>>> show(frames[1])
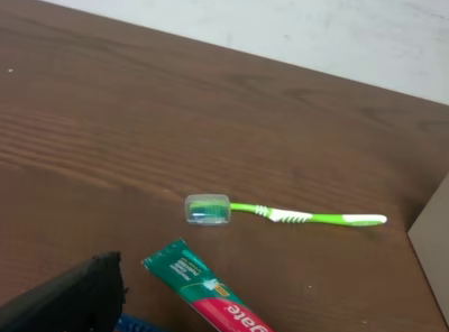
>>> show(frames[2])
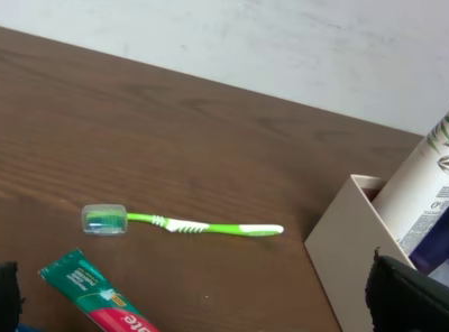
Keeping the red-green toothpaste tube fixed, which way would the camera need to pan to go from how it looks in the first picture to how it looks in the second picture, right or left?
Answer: right
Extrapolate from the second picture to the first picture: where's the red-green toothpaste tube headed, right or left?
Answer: right
